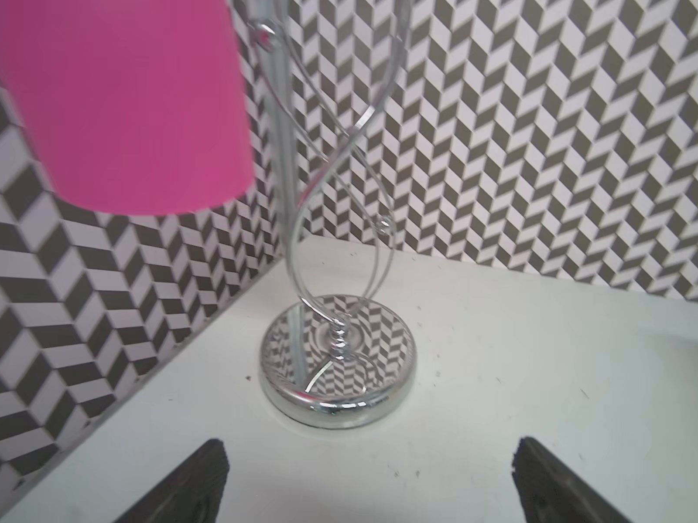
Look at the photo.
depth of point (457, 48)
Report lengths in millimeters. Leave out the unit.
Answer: 381
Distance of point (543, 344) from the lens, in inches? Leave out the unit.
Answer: 13.0
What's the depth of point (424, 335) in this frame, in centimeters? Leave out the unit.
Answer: 33.2
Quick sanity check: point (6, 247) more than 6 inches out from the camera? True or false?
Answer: true
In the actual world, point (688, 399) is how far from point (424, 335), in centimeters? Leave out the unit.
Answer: 24.2
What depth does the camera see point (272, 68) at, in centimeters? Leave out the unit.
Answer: 40.6
